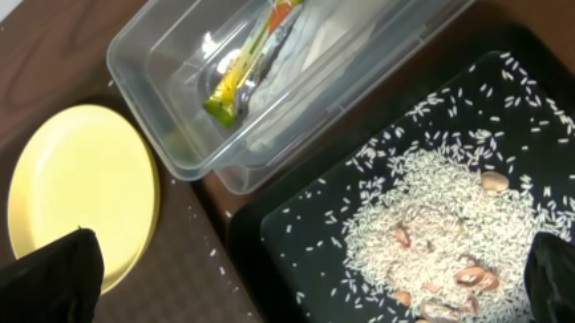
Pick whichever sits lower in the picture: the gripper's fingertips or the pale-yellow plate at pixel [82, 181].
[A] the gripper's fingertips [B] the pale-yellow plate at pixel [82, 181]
[A]
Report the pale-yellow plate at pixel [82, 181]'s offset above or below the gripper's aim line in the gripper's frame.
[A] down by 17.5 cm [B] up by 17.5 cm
[A]
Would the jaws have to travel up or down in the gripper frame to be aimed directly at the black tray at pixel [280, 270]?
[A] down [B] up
[A]
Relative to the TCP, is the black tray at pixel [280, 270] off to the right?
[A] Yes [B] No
[B]
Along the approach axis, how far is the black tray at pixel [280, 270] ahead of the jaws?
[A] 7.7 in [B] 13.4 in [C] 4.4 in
[A]
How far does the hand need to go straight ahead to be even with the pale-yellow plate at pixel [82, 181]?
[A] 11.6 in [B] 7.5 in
[A]
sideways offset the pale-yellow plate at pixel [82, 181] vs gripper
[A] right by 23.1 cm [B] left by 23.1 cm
[B]
